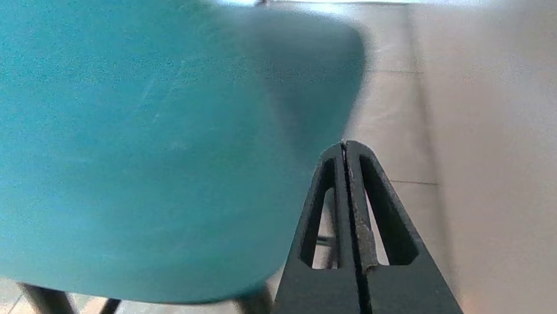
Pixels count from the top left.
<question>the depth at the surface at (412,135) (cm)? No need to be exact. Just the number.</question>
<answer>126</answer>
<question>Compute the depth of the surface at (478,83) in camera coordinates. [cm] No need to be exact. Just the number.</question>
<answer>72</answer>
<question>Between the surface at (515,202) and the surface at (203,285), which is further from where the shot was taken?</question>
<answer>surface at (515,202)</answer>
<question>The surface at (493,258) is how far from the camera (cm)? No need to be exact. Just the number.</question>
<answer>57</answer>
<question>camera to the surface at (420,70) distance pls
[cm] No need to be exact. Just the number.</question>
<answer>150</answer>
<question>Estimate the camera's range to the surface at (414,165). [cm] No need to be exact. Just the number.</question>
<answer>117</answer>
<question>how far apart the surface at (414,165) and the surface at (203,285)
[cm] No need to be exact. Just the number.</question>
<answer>101</answer>
